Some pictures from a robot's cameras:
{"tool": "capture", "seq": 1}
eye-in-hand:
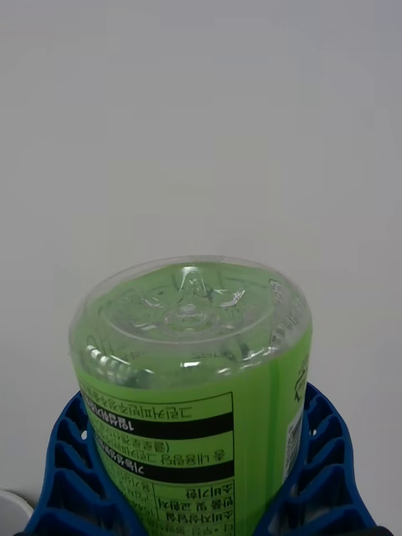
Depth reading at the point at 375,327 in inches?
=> About 9.7 inches
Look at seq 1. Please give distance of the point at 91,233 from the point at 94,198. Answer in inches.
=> About 1.1 inches
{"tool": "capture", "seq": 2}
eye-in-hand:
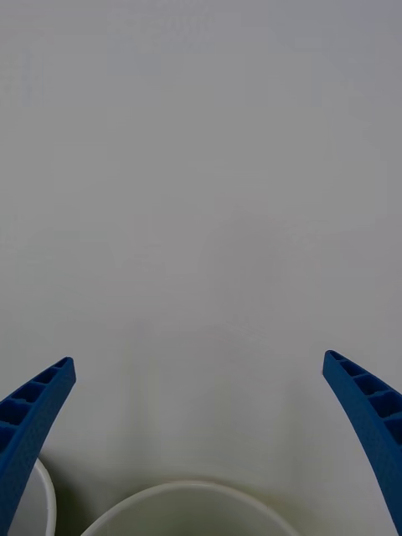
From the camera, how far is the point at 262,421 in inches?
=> About 9.9 inches
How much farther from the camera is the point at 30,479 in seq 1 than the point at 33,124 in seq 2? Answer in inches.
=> 3.5 inches
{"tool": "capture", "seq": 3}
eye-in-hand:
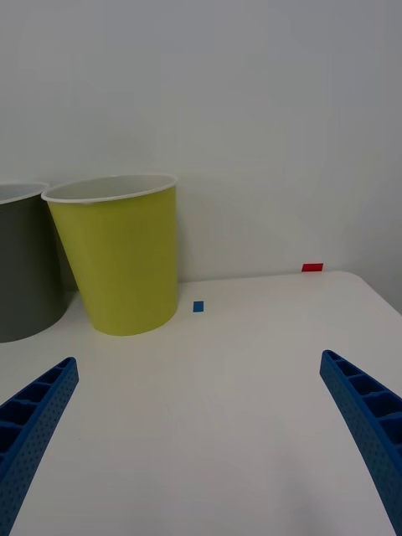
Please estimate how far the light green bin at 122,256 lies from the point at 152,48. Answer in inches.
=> About 13.4 inches
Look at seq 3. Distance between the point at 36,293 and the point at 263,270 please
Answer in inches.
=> About 17.2 inches
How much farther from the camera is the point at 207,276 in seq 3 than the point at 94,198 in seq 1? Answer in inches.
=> 17.7 inches
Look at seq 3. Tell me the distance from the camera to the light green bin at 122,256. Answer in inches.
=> About 18.3 inches
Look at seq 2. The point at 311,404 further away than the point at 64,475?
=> No
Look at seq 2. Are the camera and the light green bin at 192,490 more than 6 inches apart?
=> Yes
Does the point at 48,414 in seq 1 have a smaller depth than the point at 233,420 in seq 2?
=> No
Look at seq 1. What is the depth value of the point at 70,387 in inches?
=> About 11.5 inches
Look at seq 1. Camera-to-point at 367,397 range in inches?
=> About 10.2 inches
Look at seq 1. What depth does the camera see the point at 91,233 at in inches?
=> About 10.3 inches
